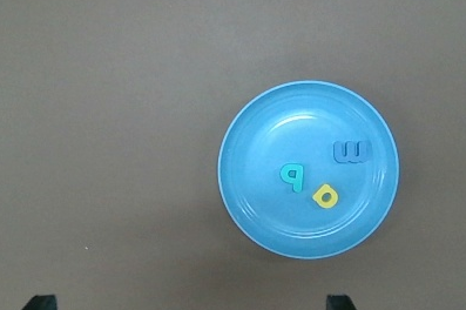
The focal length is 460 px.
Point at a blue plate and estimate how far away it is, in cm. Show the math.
Position in the image: (308, 157)
Edge pixels: (218, 170), (398, 170)
Size in pixels = 398 - 218 = 180 px
True size ≈ 19.7 cm
Depth = focal length · true size / size in pixels = 460 · 19.7 / 180 = 50.3 cm
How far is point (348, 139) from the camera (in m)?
0.514
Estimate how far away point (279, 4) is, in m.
0.517
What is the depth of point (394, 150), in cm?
49.1
